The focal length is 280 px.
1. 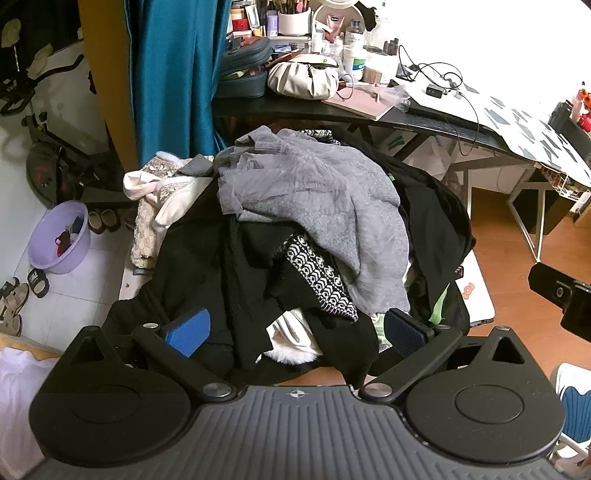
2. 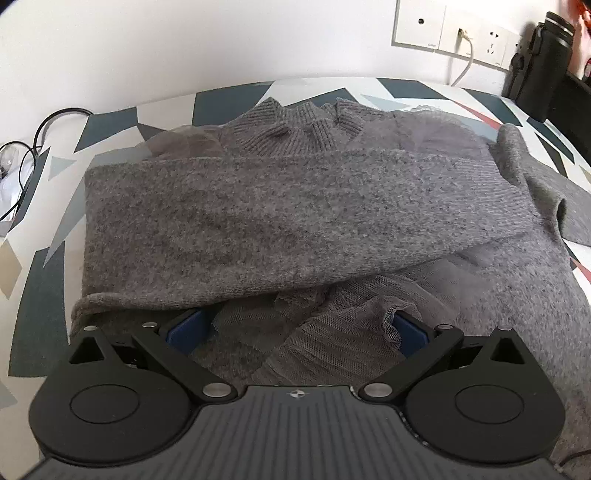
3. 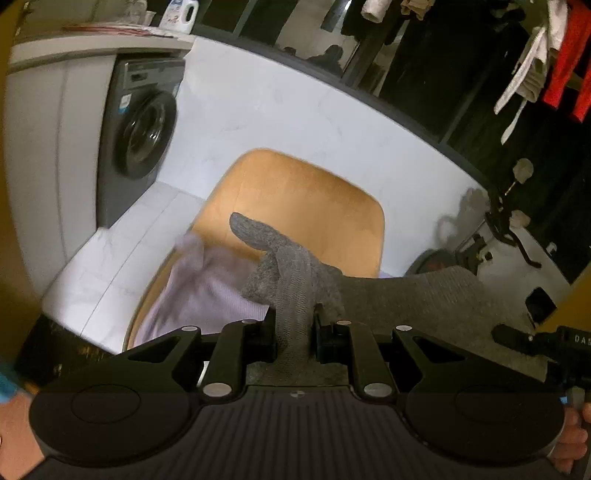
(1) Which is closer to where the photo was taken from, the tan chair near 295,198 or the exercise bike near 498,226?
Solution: tan chair
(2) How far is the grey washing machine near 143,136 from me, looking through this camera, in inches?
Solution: 43.9
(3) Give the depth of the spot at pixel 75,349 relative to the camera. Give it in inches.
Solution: 26.3
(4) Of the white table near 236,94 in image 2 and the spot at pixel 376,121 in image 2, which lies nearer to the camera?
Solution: spot at pixel 376,121 in image 2
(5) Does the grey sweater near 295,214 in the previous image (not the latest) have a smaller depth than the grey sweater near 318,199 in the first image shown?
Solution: yes
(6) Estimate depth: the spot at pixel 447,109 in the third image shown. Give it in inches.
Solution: 52.3
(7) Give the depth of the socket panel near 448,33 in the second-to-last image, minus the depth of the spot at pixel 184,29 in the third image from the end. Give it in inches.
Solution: -5.8
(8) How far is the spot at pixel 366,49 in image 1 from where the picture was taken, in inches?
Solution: 35.2
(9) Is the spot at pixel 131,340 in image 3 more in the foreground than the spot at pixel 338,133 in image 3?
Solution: yes
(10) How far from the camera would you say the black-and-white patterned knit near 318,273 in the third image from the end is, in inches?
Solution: 17.8
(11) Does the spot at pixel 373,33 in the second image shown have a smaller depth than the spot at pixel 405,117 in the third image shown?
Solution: yes
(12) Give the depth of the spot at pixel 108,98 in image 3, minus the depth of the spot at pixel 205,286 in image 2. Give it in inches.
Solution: 22.9
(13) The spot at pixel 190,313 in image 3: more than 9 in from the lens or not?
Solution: yes
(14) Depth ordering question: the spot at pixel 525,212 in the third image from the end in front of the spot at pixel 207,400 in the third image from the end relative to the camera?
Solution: no
